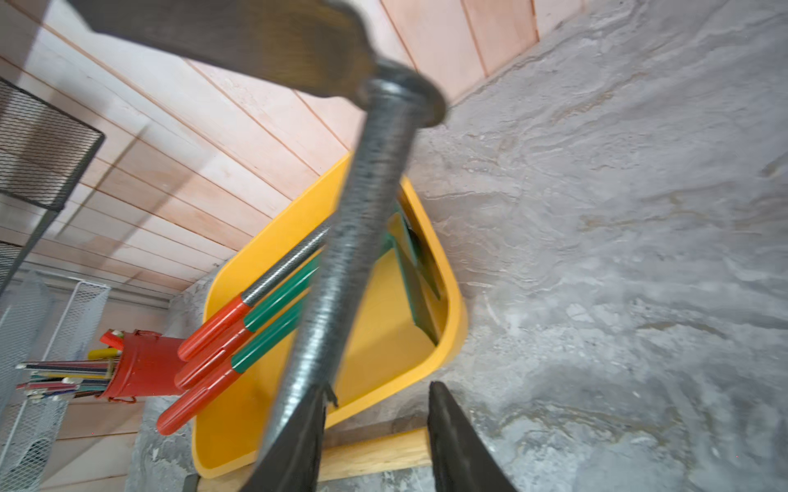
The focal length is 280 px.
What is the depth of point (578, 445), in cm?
18.8
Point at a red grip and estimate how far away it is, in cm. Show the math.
Location: (236, 310)
Endpoints: (179, 358), (244, 303)
Apparent size = √((244 − 179)² + (358 − 303)²) = 85 px
Real size ≈ 10.9 cm
Distance = focal length × real size ÷ apparent size = 280 × 10.9 ÷ 85 = 35.9 cm
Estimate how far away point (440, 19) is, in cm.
31.4
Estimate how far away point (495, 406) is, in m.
0.22
